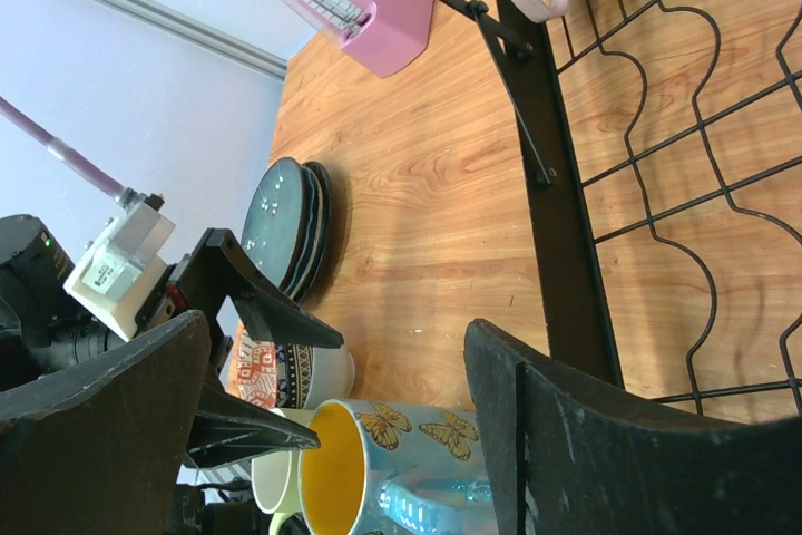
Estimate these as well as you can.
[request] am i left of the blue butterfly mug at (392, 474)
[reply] Yes.
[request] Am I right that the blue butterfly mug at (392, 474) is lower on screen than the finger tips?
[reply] Yes.
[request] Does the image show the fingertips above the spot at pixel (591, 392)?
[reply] Yes.
